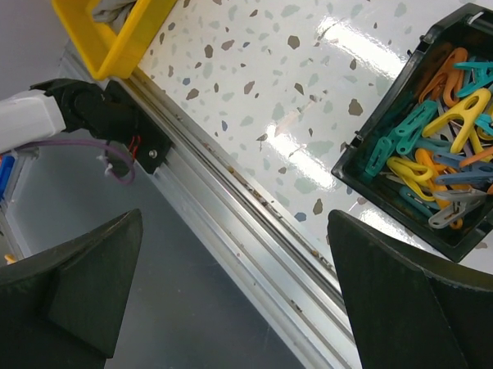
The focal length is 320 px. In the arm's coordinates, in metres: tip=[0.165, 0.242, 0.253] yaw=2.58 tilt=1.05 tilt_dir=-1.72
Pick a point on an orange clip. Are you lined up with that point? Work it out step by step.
Orange clip: pixel (448, 80)
Going straight down, the gripper lands at: (364, 201)
Error right in the picture ≈ 0.081 m
Error up in the picture ≈ 0.109 m
Picture right, in the arm's axes = (cos(yaw), sin(yaw)) = (cos(2.58), sin(2.58)) = (-0.846, 0.533)
Picture up, in the arm's axes = (-sin(yaw), cos(yaw)) = (-0.533, -0.846)
Move = error right × picture right + error up × picture up = 0.081 × (-0.846, 0.533) + 0.109 × (-0.533, -0.846) = (-0.127, -0.049) m
Goal = tip + move = (0.165, 0.242) + (-0.127, -0.049) = (0.038, 0.193) m
Distance to move = √((-0.127)² + (-0.049)²) = 0.136 m
Lined up (within 0.02 m)? 0.136 ≥ 0.02, so no
